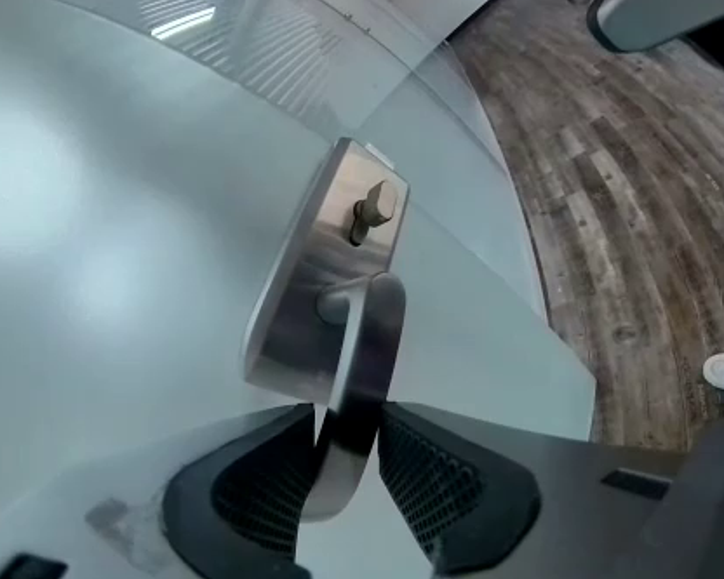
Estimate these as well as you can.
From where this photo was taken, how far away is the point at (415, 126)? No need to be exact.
The camera is 29 inches from the point at (415, 126).

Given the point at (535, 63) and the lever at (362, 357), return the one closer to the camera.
Going with the lever at (362, 357).

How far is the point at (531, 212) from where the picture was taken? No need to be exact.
The point at (531, 212) sits about 46 inches away.

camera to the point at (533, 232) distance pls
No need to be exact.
Maybe 44 inches.

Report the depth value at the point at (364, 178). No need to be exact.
Estimated at 6 inches.

